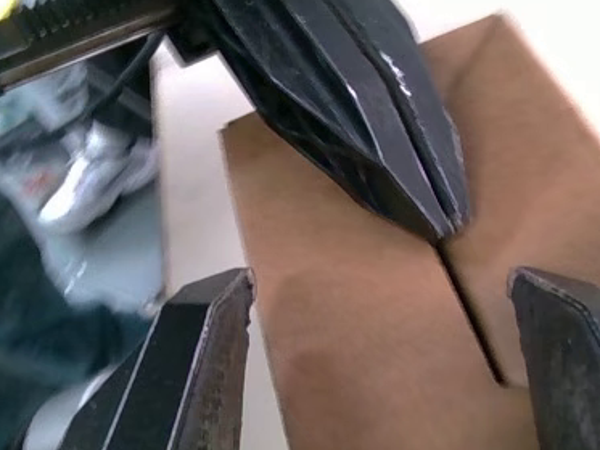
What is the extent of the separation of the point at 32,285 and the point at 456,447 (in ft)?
2.814

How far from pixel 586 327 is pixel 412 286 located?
0.041 m

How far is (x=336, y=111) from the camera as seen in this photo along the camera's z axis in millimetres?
111

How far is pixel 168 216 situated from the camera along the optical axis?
237 millimetres

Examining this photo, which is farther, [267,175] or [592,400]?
[267,175]

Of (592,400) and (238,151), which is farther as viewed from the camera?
(238,151)

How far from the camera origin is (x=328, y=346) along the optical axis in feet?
0.343

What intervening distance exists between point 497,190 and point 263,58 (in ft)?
0.159

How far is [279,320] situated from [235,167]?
0.038 metres

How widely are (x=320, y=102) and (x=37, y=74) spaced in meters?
0.062

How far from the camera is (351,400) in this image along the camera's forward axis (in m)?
0.097

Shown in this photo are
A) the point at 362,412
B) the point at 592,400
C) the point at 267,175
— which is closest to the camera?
the point at 592,400

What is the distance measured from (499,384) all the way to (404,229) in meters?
0.033

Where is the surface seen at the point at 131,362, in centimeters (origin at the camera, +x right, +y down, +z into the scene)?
(-1.9, 1.5, 6.9)

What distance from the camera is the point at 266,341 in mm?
109

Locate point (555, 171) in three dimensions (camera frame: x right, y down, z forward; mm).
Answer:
(45, -10, 108)

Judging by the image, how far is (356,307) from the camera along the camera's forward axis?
4.24 inches

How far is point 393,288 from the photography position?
0.354ft

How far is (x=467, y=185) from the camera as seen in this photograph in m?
0.114

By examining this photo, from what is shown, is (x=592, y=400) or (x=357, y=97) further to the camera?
(x=357, y=97)

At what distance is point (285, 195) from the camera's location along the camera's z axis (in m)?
0.124

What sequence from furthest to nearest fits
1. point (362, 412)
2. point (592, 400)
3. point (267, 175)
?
point (267, 175) → point (362, 412) → point (592, 400)

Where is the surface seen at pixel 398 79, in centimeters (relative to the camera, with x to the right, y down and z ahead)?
(1.7, -2.6, 11.3)
